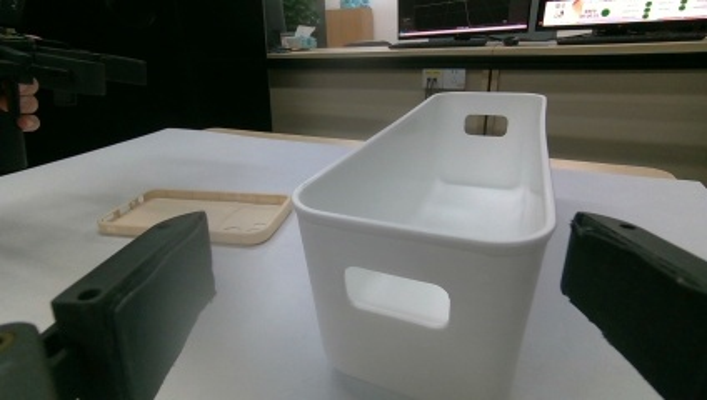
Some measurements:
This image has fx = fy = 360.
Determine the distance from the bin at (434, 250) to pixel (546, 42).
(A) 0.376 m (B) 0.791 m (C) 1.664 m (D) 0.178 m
C
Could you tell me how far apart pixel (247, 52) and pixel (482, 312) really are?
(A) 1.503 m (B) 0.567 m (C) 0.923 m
A
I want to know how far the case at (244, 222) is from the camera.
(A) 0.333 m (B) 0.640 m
A
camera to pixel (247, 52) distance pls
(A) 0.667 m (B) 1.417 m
B
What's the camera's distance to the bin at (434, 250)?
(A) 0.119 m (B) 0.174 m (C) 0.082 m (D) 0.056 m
A
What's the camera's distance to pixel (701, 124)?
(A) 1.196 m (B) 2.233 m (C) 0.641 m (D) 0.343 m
A
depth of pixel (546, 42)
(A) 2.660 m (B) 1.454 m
B
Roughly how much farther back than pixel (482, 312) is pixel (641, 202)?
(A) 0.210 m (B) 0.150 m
A
